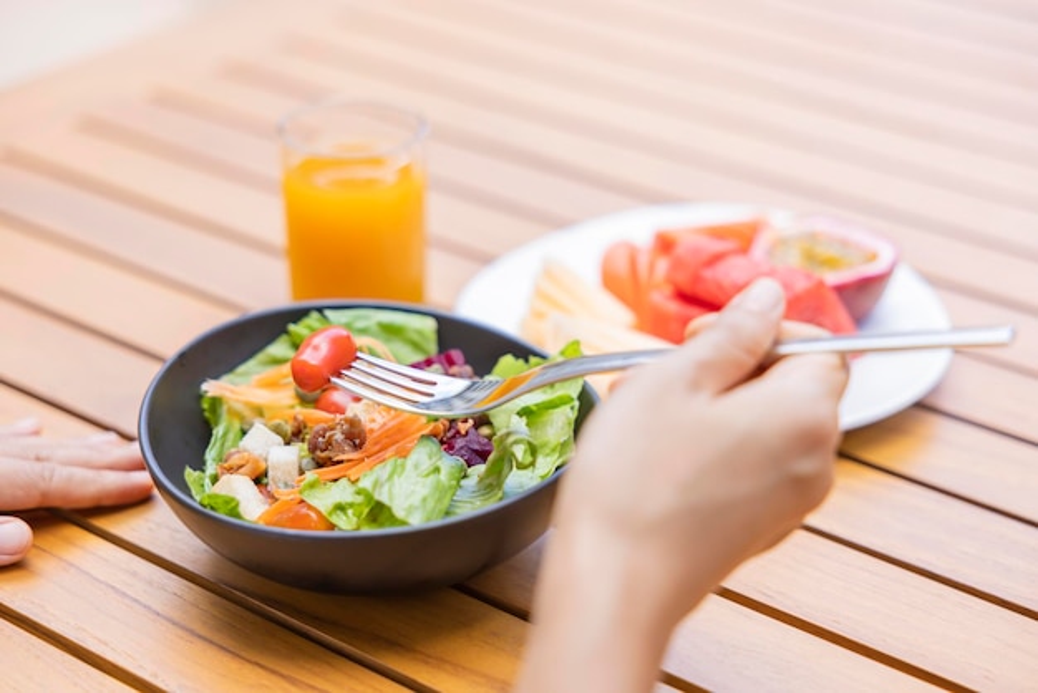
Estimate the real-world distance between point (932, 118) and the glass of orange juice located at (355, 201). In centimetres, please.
About 38.0 centimetres
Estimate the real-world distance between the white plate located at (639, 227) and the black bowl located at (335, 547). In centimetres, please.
About 31.6 centimetres
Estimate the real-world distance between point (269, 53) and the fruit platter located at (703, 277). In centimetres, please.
About 41.7 centimetres
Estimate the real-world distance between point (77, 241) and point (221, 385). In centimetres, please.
About 22.0 centimetres
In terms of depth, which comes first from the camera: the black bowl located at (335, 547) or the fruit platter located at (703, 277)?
The black bowl
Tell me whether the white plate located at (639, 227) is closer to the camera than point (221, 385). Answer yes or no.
No
